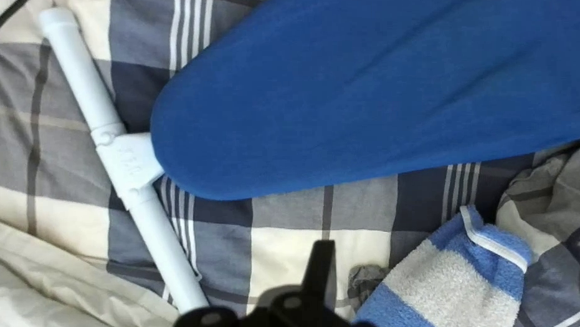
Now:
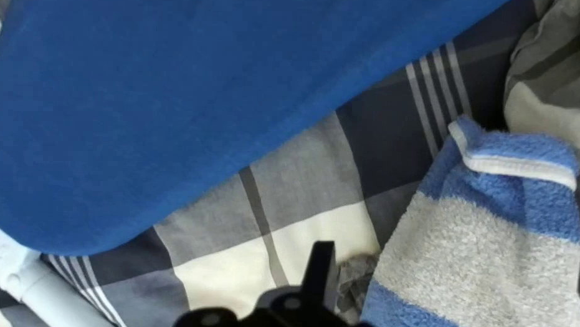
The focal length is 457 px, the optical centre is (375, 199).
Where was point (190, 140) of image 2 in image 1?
[314, 156]
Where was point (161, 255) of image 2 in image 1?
[247, 216]
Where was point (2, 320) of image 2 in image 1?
[105, 217]
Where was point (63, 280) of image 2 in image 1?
[162, 206]
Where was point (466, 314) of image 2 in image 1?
[442, 321]
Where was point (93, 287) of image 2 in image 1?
[186, 219]
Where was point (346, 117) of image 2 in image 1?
[402, 179]
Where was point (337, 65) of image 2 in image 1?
[420, 151]
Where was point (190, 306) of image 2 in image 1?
[250, 257]
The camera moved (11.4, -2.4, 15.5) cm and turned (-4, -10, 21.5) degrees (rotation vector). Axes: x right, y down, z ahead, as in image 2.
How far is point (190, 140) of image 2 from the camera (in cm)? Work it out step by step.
In image 1: (314, 156)
Lens distortion: small
With the camera's turn undone = (314, 156) rotated by (4, 10, -21.5) degrees = (375, 135)
Shift in x = 375 - 190 = 185 px
Pixels from centre = 375 - 375 = 0 px
Depth = (focal length * move right - pixels from centre * move ahead) / shift = (457 * 11.4 - 0 * 15.5) / 185 = (5209.8 - 0) / 185 = 5209.8 / 185 = 28.2 cm
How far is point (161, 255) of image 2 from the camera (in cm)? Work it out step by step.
In image 1: (247, 216)
Lens distortion: small
With the camera's turn undone = (247, 216) rotated by (4, 10, -21.5) degrees = (337, 214)
Shift in x = 337 - 161 = 176 px
Pixels from centre = 337 - 375 = -38 px
Depth = (focal length * move right - pixels from centre * move ahead) / shift = (457 * 11.4 - (-38) * 15.5) / 176 = (5209.8 - (-589)) / 176 = 5798.8 / 176 = 32.9 cm
